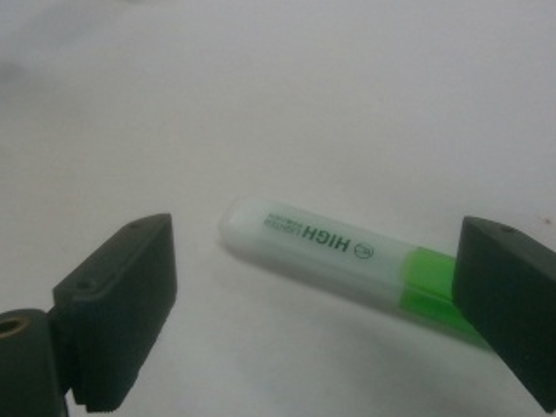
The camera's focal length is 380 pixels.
How far does the white table sheet at <433, 105> lie from the point of view of this shot? No need to be exact.
Answer:
Roughly 8 inches.
Tell me the distance from the viewpoint to the spot at pixel <35, 230>. No need to be exact.
Answer:
Roughly 8 inches from the viewpoint.
Which one is less deep in the scene, the spot at pixel <25, 44> or the spot at pixel <306, 226>?
Answer:
Closer: the spot at pixel <306, 226>
